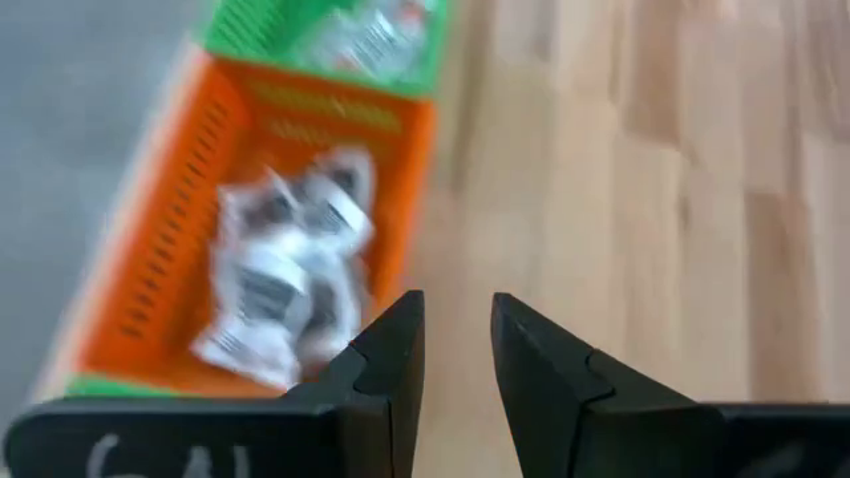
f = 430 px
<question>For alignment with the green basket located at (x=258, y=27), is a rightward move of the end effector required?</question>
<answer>nope</answer>
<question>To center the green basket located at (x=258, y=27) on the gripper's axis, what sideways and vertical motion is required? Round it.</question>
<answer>11 cm left, 9 cm up</answer>
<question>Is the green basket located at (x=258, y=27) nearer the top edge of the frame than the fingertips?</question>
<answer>yep</answer>
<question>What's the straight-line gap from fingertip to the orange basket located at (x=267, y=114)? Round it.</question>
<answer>about 18 cm</answer>
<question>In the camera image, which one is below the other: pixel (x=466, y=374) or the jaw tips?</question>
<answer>pixel (x=466, y=374)</answer>
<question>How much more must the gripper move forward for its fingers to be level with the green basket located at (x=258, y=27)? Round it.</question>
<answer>about 17 cm</answer>
